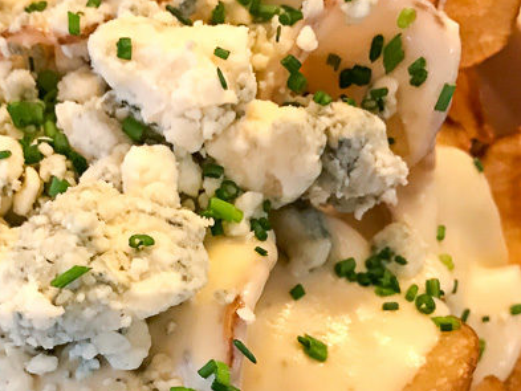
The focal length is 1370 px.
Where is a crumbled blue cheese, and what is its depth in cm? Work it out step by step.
Position in the image: (178, 74)
Edge pixels: (89, 43), (251, 100)
Size in the image = √((251 - 89)² + (100 - 43)²) = 172 px
Actual size ≈ 2.9 cm
Distance = focal length · actual size / size in the image = 1370 · 2.9 / 172 = 23.1 cm
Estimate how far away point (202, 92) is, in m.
0.228
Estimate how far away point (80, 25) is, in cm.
24.3
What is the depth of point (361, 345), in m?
0.254
